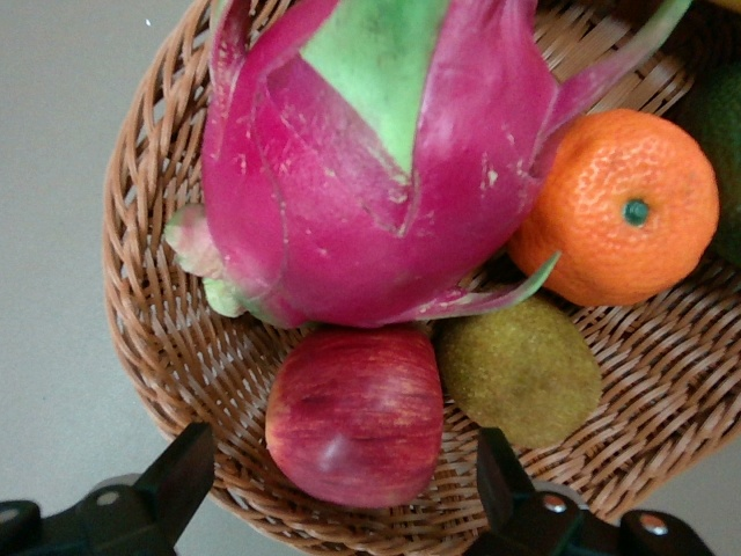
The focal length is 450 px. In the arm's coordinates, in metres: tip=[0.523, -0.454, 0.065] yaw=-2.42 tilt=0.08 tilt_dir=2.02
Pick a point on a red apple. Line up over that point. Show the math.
Red apple: pixel (353, 422)
Spot straight below the gripper: (346, 452)
Offset right in the picture ≈ 0.004 m
Offset up in the picture ≈ 0.019 m
Picture right, in the arm's axes = (cos(yaw), sin(yaw)) = (cos(-2.42), sin(-2.42)) = (-0.751, -0.661)
Picture up, in the arm's axes = (-sin(yaw), cos(yaw)) = (0.661, -0.751)
Move = offset right × picture right + offset up × picture up = 0.004 × (-0.751, -0.661) + 0.019 × (0.661, -0.751) = (0.010, -0.017) m
Target = tip + move = (0.523, -0.454) + (0.010, -0.017) = (0.533, -0.471) m
Distance to move = √(0.010² + (-0.017)²) = 0.01972 m
Already lined up (within 0.02 m)? 0.01972 < 0.02, so yes
